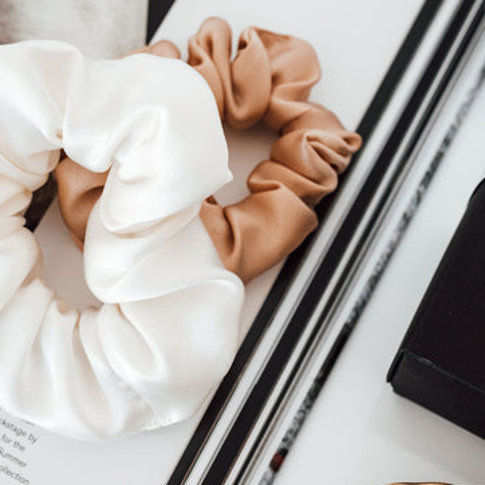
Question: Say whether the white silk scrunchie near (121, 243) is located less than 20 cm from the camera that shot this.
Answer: Nope

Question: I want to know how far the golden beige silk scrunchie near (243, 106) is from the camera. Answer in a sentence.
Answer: It's roughly 39.3 cm from the lens.

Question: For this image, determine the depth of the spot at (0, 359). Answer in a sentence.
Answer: The depth is 36.4 cm.

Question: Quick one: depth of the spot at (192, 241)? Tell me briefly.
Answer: Roughly 36.9 cm from the viewpoint.

